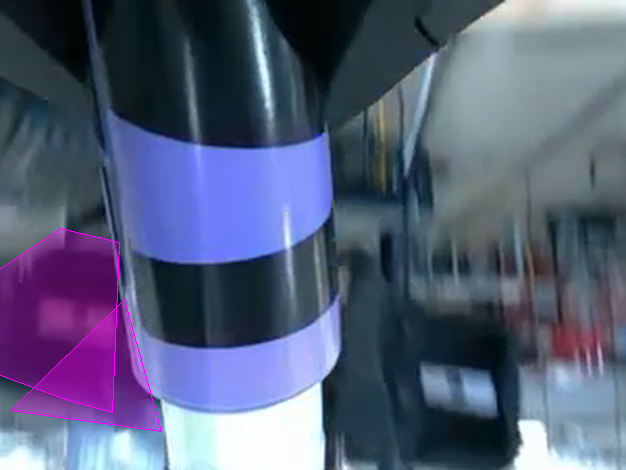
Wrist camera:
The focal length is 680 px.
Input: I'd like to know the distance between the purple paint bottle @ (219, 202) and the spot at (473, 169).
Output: 4.835 metres.
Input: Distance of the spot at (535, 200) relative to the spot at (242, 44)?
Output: 5.112 metres.
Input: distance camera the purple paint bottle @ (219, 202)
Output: 0.086 metres.
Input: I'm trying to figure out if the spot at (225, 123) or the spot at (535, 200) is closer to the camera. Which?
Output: The spot at (225, 123).
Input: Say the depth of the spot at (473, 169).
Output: 4.766 metres.
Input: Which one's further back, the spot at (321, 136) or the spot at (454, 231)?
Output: The spot at (454, 231).
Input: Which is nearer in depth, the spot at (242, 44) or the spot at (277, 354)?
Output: The spot at (242, 44).
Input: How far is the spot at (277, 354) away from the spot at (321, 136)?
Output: 0.032 metres.
